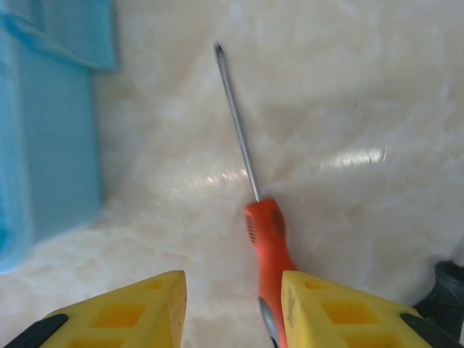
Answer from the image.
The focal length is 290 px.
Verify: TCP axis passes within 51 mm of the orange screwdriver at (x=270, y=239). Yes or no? Yes
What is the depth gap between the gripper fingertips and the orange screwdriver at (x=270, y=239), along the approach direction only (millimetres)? 63 mm
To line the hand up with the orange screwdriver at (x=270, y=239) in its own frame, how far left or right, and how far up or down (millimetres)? Right 21 mm, down 31 mm
